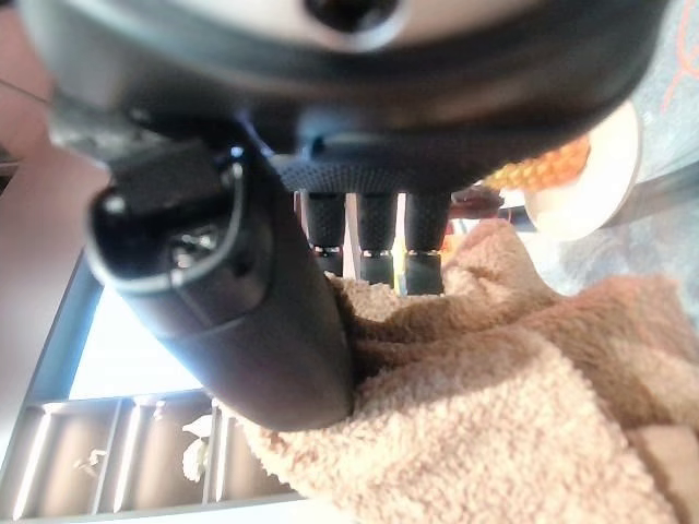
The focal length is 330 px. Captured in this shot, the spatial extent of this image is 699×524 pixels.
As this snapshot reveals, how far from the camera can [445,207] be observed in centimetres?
11.9

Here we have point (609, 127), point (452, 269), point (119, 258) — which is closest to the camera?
point (119, 258)

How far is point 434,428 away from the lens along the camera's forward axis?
77 millimetres

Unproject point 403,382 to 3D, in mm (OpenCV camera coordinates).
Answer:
(13, 27, 81)

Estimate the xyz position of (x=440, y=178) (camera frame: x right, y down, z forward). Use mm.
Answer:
(19, -20, 71)

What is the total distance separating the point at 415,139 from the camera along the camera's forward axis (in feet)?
0.18

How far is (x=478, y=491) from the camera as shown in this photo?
0.08 metres

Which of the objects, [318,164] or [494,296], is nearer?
[318,164]

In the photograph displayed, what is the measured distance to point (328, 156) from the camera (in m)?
0.06

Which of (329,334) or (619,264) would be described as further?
(619,264)

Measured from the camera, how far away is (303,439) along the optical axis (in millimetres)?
84

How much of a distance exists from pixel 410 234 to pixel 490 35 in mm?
90

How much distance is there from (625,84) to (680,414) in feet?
0.26

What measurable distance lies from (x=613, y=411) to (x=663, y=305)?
0.04 m

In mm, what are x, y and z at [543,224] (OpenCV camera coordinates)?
(229, -55, 392)

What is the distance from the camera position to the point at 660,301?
0.09 meters

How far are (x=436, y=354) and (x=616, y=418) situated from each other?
4.4cm

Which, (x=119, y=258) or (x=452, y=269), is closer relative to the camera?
(x=119, y=258)

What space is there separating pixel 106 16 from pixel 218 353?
0.156 feet

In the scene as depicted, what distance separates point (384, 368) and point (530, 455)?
38 mm

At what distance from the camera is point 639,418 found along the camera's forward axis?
0.260 ft

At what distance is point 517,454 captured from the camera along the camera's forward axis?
0.08m

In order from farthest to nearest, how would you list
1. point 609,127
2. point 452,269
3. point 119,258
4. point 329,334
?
point 609,127
point 452,269
point 329,334
point 119,258
